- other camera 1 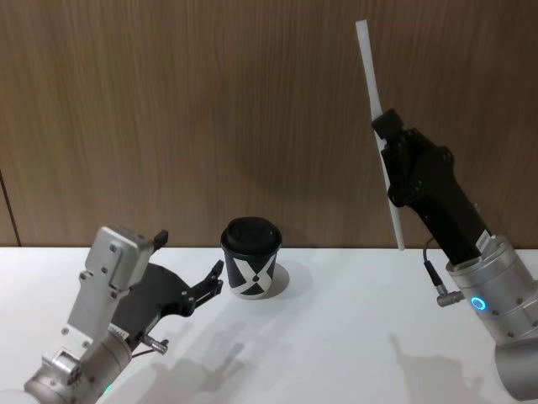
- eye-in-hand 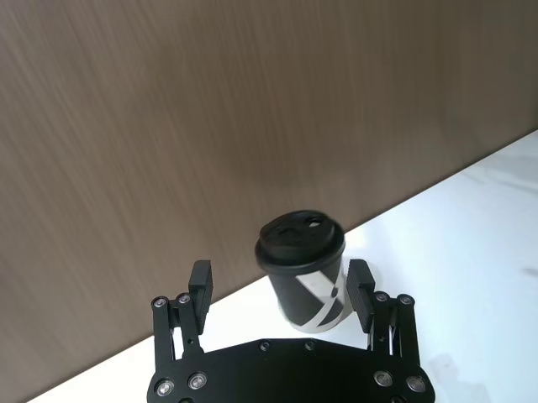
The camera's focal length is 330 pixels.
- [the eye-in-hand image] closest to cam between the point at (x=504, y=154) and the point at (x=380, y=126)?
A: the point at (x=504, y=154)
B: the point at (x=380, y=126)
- B: the point at (x=380, y=126)
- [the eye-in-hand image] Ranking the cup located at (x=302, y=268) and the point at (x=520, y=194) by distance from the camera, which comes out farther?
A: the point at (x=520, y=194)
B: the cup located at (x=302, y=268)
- A: the point at (x=520, y=194)
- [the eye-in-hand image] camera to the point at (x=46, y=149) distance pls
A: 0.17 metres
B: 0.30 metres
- B: 0.30 metres
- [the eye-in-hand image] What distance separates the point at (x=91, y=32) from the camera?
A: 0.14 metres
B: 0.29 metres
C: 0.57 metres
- B: 0.29 metres
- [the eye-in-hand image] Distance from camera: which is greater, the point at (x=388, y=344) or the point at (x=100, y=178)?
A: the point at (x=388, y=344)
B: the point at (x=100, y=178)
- B: the point at (x=100, y=178)
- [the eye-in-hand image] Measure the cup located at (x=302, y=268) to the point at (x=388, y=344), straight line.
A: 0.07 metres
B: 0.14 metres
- B: 0.14 metres
